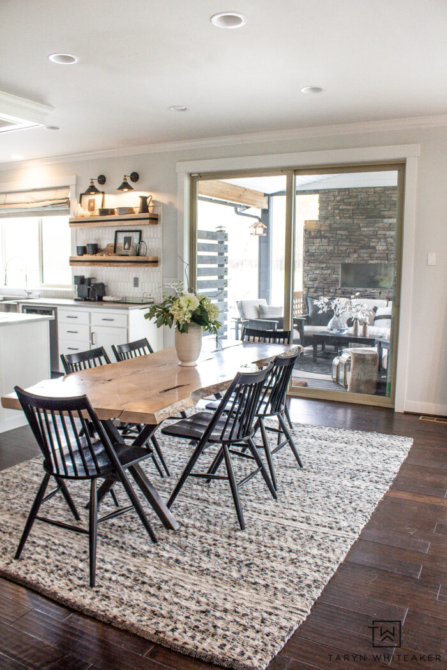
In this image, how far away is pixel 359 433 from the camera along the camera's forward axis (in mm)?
4398

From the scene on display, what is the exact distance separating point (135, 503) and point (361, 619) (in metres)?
1.11

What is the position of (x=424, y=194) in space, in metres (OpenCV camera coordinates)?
(1.80, -1.26, 4.86)

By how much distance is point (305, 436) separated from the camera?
429 centimetres

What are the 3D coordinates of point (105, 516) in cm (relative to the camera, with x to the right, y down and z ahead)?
(-56, 87, 260)

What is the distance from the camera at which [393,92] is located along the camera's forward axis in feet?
13.5

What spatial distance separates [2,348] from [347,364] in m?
3.23

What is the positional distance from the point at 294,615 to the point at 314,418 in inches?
111

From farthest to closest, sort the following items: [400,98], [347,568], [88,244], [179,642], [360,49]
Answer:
[88,244] > [400,98] > [360,49] > [347,568] > [179,642]

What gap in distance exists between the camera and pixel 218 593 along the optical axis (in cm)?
225

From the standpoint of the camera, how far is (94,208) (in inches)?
261

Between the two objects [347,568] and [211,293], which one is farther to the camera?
[211,293]

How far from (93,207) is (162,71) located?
3.06 m

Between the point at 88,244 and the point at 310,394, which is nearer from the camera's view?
the point at 310,394

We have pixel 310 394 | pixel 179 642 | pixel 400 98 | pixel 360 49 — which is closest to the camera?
pixel 179 642

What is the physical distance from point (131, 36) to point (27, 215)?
4.67 meters

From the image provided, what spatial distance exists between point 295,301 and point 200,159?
1.86 metres

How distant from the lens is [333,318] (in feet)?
18.1

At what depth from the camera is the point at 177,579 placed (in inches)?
92.0

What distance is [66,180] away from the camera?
22.6ft

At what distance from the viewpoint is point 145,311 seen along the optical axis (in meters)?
6.05

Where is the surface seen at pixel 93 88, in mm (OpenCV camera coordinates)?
(-999, -1897, 4172)

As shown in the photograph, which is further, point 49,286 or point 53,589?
point 49,286
